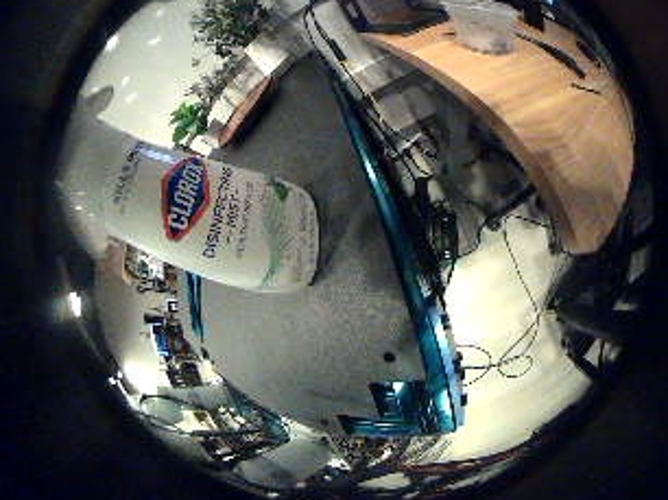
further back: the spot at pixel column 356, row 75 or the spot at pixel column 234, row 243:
The spot at pixel column 356, row 75
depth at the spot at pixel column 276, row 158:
21.9 cm
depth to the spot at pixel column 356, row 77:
42.6 cm
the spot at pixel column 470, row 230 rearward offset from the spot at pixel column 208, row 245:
58.6 cm
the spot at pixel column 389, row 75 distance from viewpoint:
41.2 cm
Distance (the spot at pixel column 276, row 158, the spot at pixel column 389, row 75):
70.0 cm
